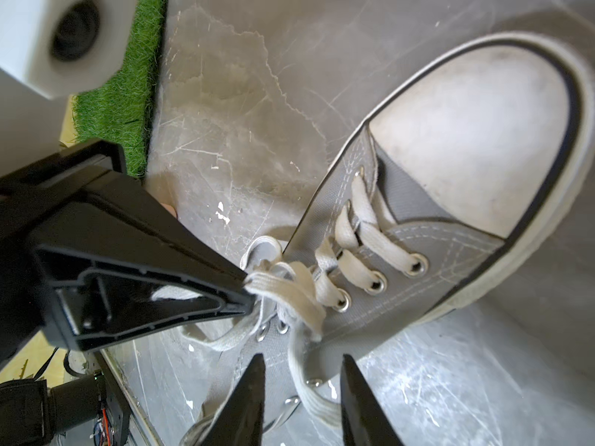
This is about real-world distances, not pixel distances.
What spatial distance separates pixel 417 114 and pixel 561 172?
4.8 centimetres

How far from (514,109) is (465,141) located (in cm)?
1.5

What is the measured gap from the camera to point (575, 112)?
7.5 centimetres

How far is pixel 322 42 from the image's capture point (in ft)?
0.586

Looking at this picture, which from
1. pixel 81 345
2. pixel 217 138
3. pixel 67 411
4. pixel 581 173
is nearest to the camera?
pixel 581 173

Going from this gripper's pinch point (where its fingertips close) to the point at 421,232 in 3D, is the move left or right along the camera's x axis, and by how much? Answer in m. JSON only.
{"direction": "right", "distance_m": 0.046}

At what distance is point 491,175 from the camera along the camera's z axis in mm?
84

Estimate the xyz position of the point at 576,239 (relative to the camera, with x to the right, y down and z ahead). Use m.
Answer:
(0.112, 0.006, 0.100)

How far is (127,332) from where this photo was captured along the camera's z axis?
0.119m

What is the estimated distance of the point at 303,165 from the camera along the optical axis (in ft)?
0.608

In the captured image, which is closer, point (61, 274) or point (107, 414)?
point (61, 274)

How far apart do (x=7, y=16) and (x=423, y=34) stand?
165 millimetres

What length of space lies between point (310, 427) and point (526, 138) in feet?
0.637

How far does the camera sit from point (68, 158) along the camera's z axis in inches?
4.58

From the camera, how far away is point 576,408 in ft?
0.324

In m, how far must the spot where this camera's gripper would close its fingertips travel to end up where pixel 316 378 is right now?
0.032

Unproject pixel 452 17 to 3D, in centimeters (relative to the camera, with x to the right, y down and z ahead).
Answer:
(8.0, -9.9, 12.9)

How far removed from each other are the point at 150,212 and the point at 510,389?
176 millimetres

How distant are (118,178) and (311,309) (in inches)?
4.00

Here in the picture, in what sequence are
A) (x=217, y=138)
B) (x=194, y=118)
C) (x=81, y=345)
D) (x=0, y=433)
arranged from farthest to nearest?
(x=0, y=433)
(x=194, y=118)
(x=217, y=138)
(x=81, y=345)

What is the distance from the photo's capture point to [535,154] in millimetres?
79

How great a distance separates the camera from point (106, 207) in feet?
0.335

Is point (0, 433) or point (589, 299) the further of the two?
point (0, 433)

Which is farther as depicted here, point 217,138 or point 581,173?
point 217,138

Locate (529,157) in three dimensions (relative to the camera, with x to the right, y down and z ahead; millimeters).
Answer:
(74, -20, 80)

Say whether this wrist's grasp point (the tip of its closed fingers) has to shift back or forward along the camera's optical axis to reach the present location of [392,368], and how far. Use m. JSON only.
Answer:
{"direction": "forward", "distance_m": 0.047}

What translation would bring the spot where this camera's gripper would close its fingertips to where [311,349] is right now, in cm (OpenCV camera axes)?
(0.6, 0.4, 2.1)
